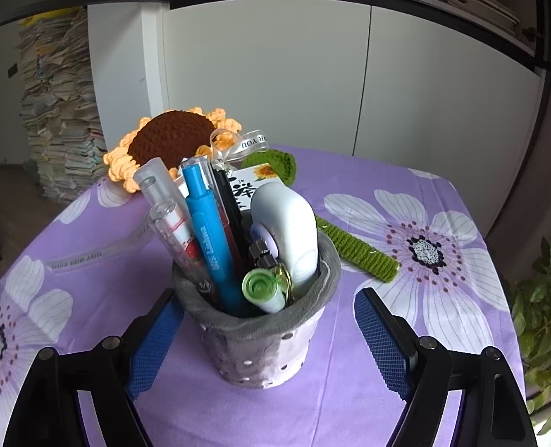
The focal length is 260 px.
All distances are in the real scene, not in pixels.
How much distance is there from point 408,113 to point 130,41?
0.735 m

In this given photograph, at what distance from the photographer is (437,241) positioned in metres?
0.261

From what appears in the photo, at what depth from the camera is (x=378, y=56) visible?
45.3 centimetres

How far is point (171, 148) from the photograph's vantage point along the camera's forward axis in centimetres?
29.6

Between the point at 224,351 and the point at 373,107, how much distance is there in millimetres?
606

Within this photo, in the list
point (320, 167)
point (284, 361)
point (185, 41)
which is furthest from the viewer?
point (185, 41)

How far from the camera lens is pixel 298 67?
51.5cm

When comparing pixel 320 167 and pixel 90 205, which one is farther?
pixel 320 167

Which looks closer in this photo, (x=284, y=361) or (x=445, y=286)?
(x=284, y=361)

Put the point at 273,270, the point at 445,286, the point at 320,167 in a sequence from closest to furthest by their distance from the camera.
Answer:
the point at 273,270
the point at 445,286
the point at 320,167

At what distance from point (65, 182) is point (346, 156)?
1377 millimetres

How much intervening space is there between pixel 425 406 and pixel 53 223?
41.6 cm

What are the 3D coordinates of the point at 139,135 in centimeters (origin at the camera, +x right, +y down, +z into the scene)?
(-19.0, -12.3, 30.6)

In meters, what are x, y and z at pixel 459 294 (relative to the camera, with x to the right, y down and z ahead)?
(0.188, 0.073, 0.203)

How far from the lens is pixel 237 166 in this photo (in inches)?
12.01

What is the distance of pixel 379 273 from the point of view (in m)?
0.216

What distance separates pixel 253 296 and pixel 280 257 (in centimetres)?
1.9

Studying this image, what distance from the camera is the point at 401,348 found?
7.3 cm

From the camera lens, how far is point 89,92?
65.2 centimetres

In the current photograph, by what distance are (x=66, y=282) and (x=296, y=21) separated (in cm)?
63.1

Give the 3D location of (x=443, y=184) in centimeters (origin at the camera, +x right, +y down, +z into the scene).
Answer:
(29.3, -6.8, 37.3)

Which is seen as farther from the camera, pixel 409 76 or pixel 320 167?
pixel 409 76

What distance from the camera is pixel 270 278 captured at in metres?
0.075
